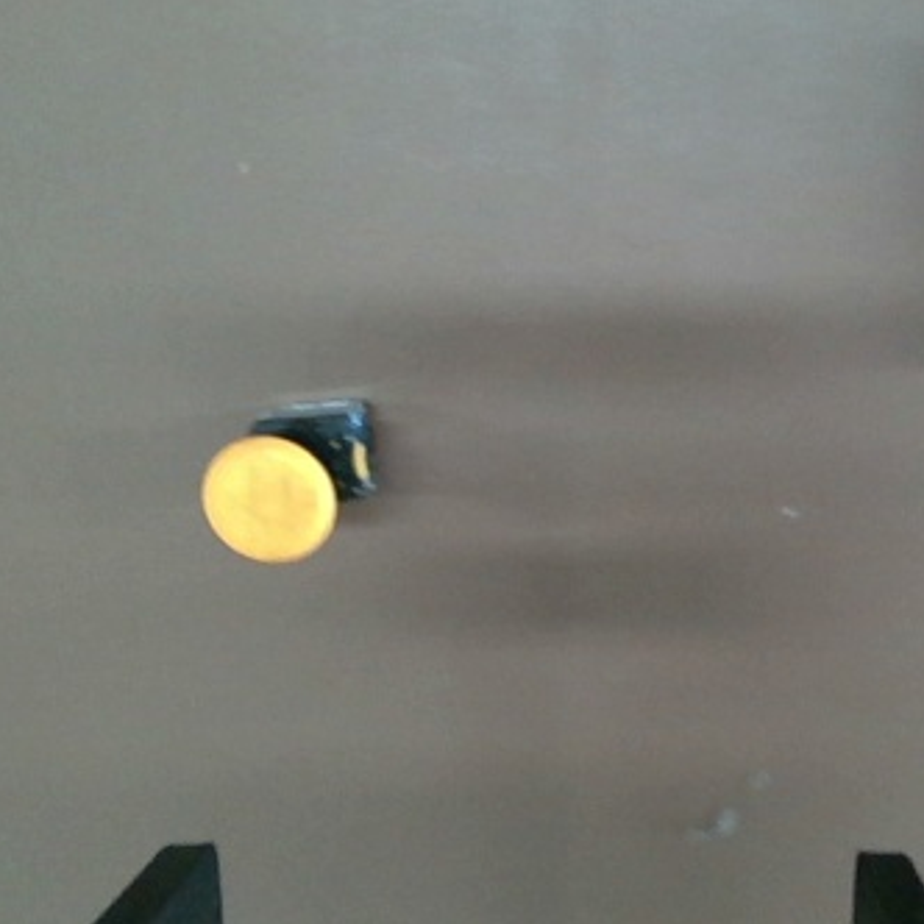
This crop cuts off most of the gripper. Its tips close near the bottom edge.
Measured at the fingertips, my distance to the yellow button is 19.1 cm.
